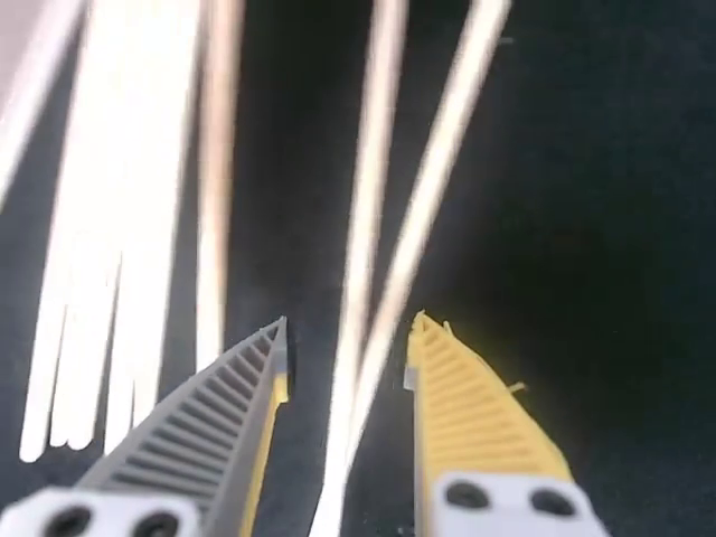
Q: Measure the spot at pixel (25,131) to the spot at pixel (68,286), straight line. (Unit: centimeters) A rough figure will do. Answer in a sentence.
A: Between the spot at pixel (25,131) and the spot at pixel (68,286), the distance is 4cm.
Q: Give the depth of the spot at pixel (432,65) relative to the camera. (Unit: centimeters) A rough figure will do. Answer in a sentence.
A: The distance between the lens and the spot at pixel (432,65) is 13cm.
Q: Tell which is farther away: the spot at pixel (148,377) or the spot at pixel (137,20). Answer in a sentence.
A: Seen from the camera, of the spot at pixel (148,377) and the spot at pixel (137,20) the further one is the spot at pixel (148,377).
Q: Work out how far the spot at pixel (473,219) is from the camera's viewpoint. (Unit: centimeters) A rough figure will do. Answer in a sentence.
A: From where the picture was taken, the spot at pixel (473,219) is about 14cm away.
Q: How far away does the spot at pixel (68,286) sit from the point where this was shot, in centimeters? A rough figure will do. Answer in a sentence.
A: The spot at pixel (68,286) appears at a camera distance of 15cm.
